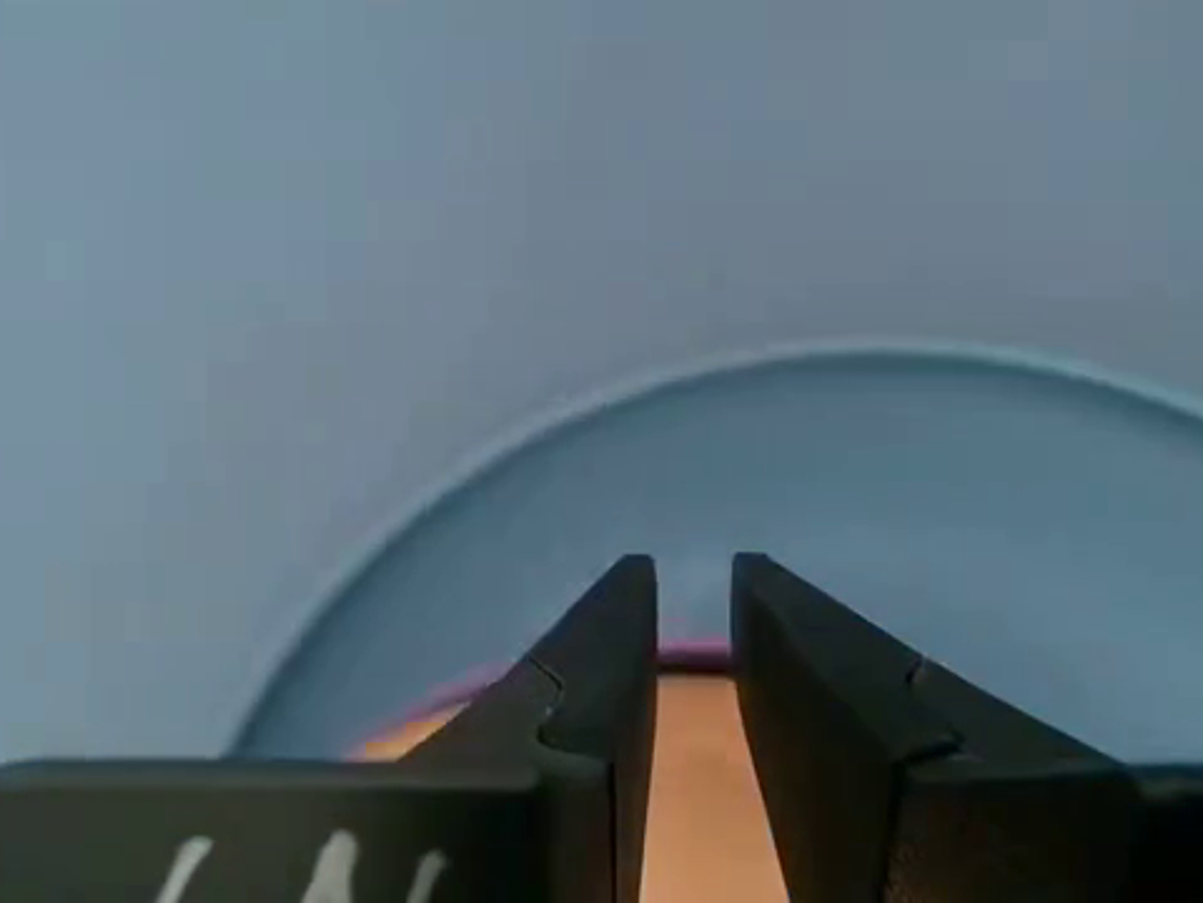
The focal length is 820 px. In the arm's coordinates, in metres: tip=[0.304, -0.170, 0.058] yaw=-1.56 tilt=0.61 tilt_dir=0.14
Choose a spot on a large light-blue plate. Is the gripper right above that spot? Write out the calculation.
Large light-blue plate: pixel (1126, 555)
Where the gripper would land: (689, 620)
Error right in the picture ~ 0.077 m
Error up in the picture ~ 0.010 m
Picture right, in the arm's axes = (cos(yaw), sin(yaw)) = (cos(-1.56), sin(-1.56)) = (0.011, -1.000)
Picture up, in the arm's axes = (-sin(yaw), cos(yaw)) = (1.000, 0.011)
Move = error right * picture right + error up * picture up = 0.077 * (0.011, -1.000) + 0.010 * (1.000, 0.011) = (0.011, -0.077) m
New position = tip + move = (0.304, -0.170) + (0.011, -0.077) = (0.315, -0.247) m
Length of the move = sqrt(0.011**2 + (-0.077)**2) = 0.078 m
Lined up (within 0.02 m)? 0.078 >= 0.02, so no
